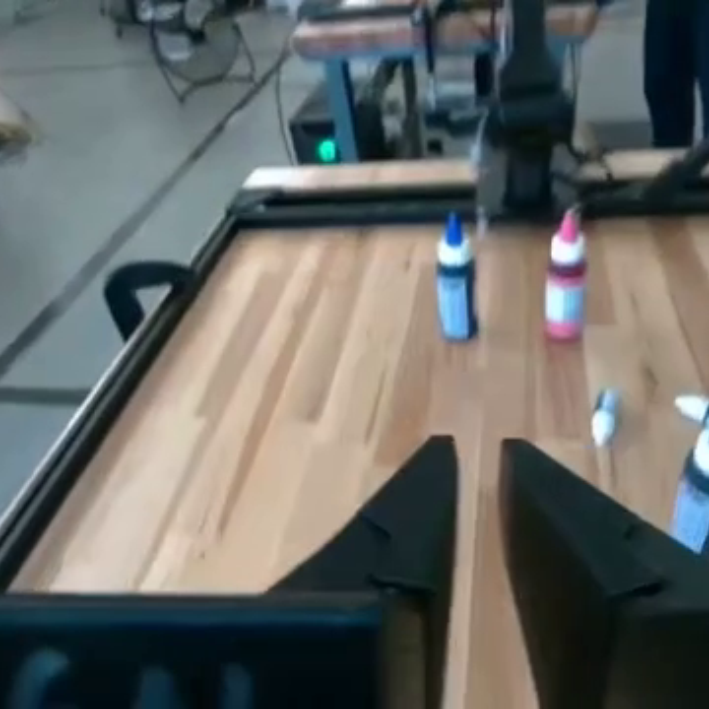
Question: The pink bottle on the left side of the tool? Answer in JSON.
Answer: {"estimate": false}

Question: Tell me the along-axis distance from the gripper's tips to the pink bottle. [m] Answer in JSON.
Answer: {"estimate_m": 0.429}

